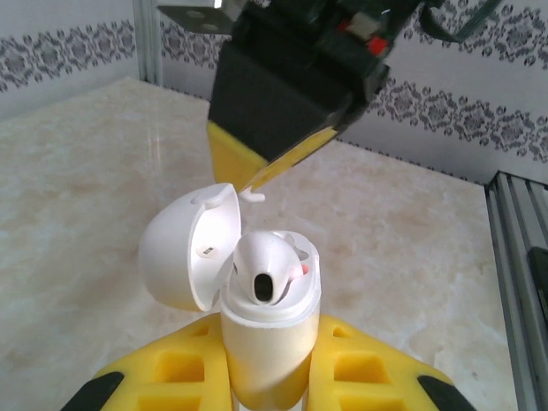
Prompt: Along the viewing direction, how far away is the spot at pixel (361, 307)?
a: 20.5 inches
b: 13.1 inches
Response: b

Prompt: What depth would a depth sensor at the camera report for the spot at pixel (10, 213)?
a: 14.3 inches
b: 23.7 inches
Response: a

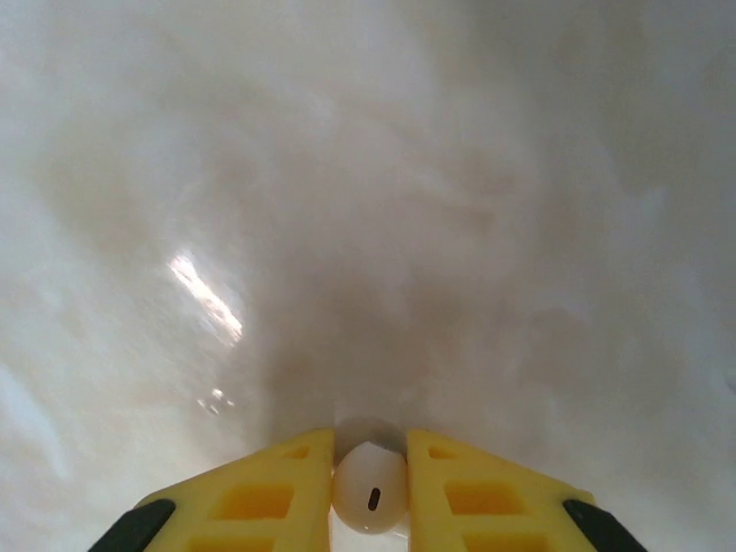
Prompt: Along the viewing direction, how far away is the spot at pixel (403, 298)?
a: 3.4 inches
b: 5.5 inches
Response: a

Prompt: What depth would a depth sensor at the camera report for the spot at pixel (447, 316)?
a: 3.4 inches
b: 6.3 inches
Response: a

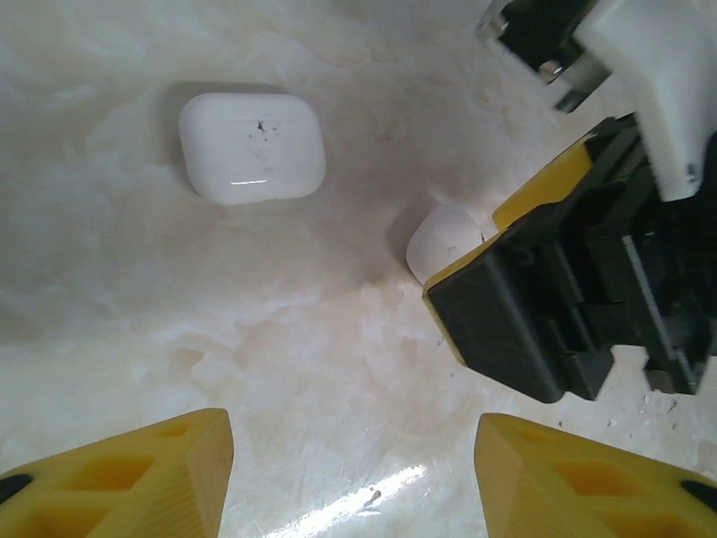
Prompt: Along the viewing direction, how far away is the spot at pixel (187, 478)?
a: 1.4 inches
b: 2.8 inches
Response: b

Prompt: What depth would a depth sensor at the camera report for the spot at pixel (173, 139)?
a: 4.6 inches
b: 7.1 inches
Response: b

